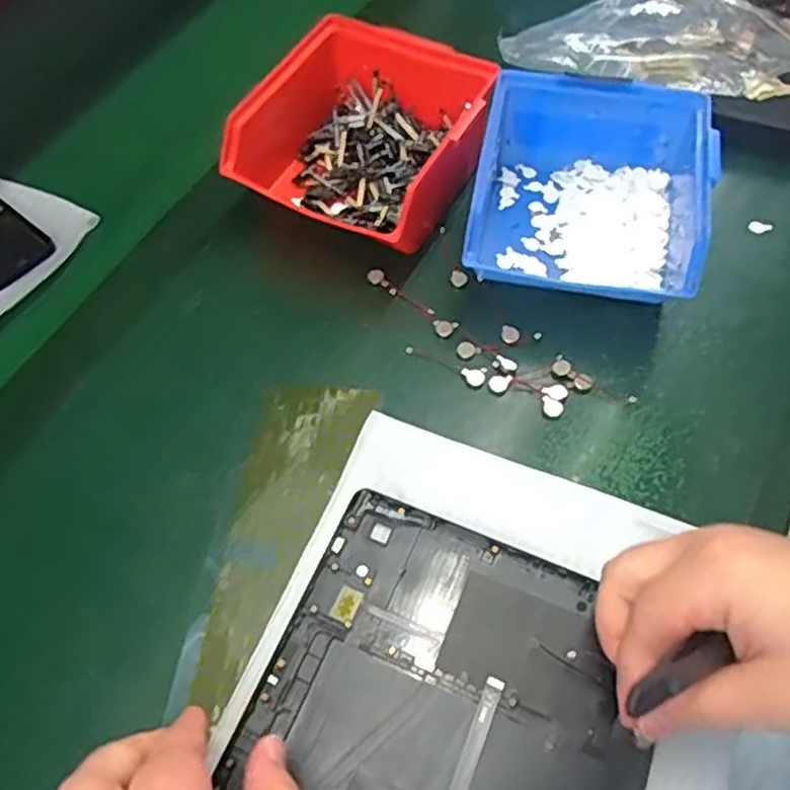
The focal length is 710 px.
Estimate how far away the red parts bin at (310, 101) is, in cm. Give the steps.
Opposite edges: (253, 88), (474, 171)
Real size ≈ 14.5 cm
Apparent size = √((474 - 253)² + (171 - 88)²) = 236 px
Depth = focal length · real size / apparent size = 710 · 14.5 / 236 = 43.6 cm
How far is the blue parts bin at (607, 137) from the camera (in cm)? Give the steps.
Opposite edges: (476, 171), (711, 206)
Real size ≈ 13.8 cm
Apparent size = √((711 - 476)² + (206 - 171)²) = 238 px
Depth = focal length · real size / apparent size = 710 · 13.8 / 238 = 41.2 cm
